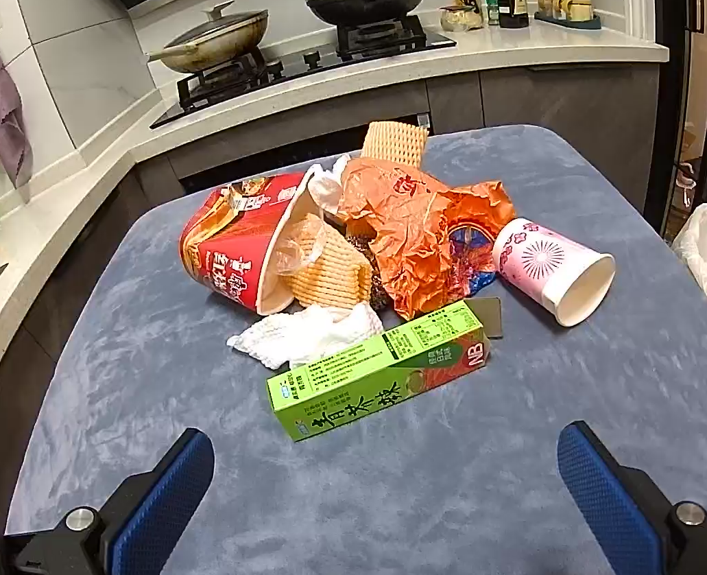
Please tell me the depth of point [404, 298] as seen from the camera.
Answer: Estimated at 32.2 centimeters.
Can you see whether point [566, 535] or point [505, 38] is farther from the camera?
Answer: That would be point [505, 38].
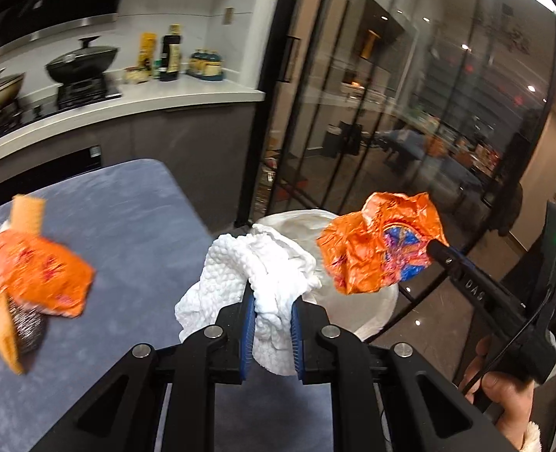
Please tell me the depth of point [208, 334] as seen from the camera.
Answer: Estimated at 7.2 centimeters.
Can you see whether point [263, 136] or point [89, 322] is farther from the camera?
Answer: That would be point [263, 136].
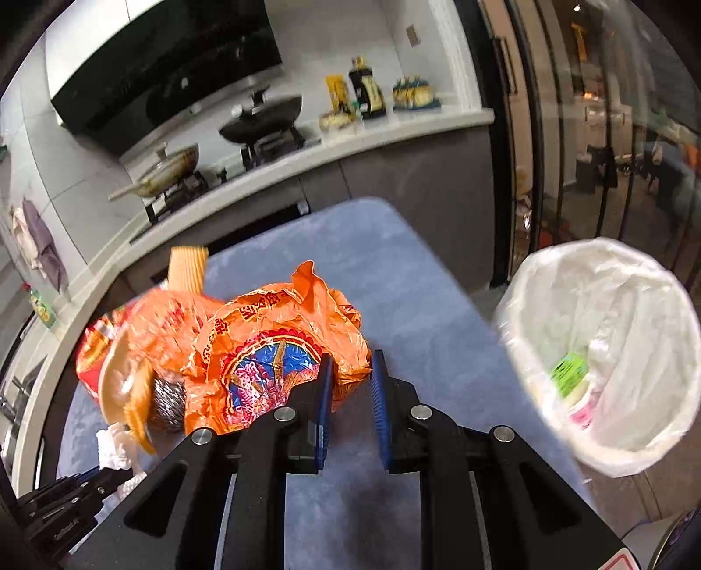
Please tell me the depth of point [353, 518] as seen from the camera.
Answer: Estimated at 12.8 centimeters.
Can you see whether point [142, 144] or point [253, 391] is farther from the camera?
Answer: That would be point [142, 144].
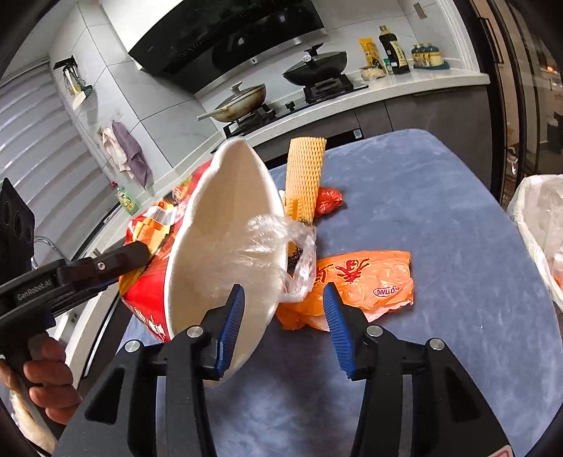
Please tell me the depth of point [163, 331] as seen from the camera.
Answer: Estimated at 10.9 centimeters.
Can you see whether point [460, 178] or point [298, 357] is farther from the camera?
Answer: That would be point [460, 178].
